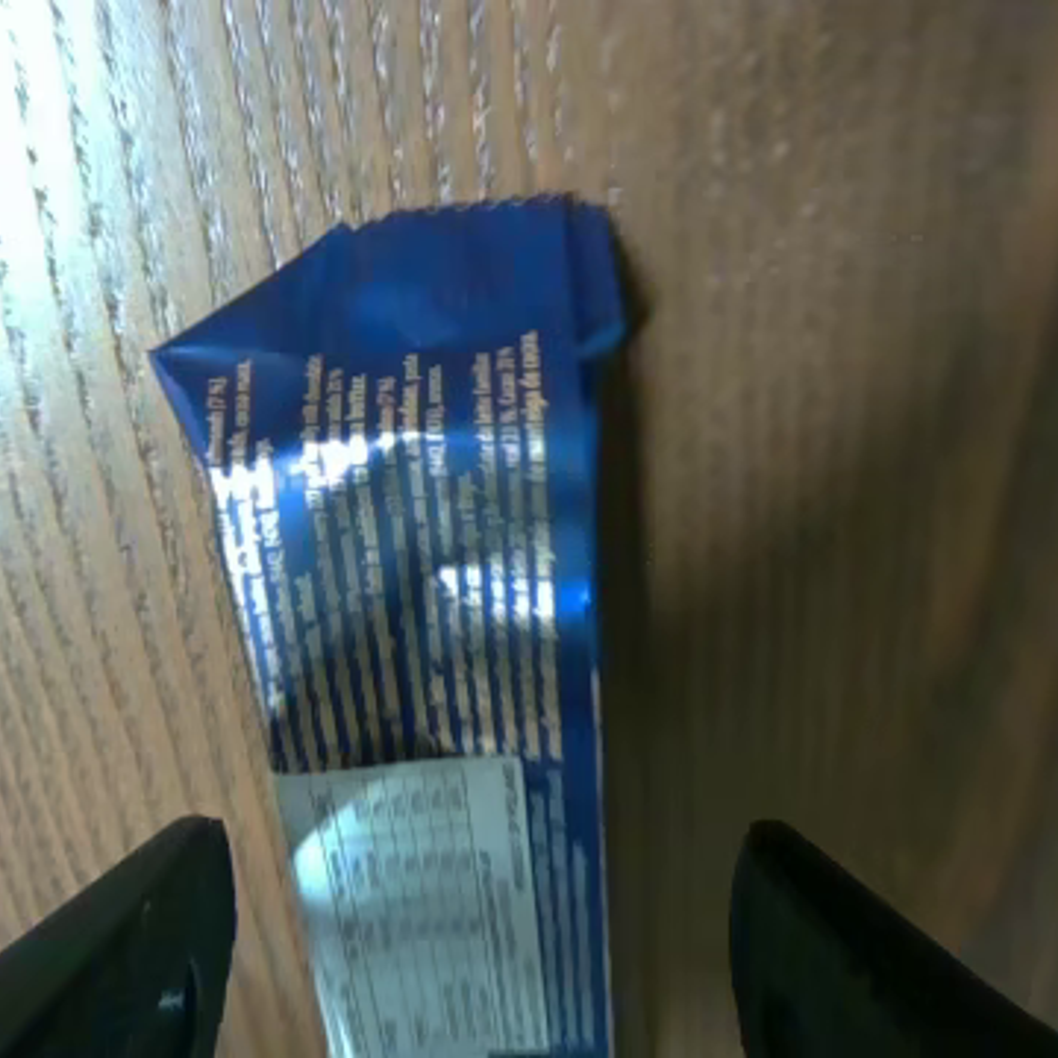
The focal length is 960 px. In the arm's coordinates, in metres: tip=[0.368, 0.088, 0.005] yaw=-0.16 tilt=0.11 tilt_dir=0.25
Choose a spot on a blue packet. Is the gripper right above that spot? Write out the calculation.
Blue packet: pixel (380, 392)
Going straight down, the gripper lands at: (465, 868)
Gap right in the picture ≈ -0.007 m
Gap up in the picture ≈ 0.048 m
Picture right, in the arm's axes = (cos(yaw), sin(yaw)) = (cos(-0.16), sin(-0.16)) = (0.987, -0.159)
Picture up, in the arm's axes = (-sin(yaw), cos(yaw)) = (0.159, 0.987)
Move = gap right × picture right + gap up × picture up = -0.007 × (0.987, -0.159) + 0.048 × (0.159, 0.987) = (0.001, 0.048) m
Goal = tip + move = (0.368, 0.088) + (0.001, 0.048) = (0.369, 0.136) m
Distance to move = √(0.001² + 0.048²) = 0.048 m
Lined up (within 0.02 m)? 0.048 ≥ 0.02, so no
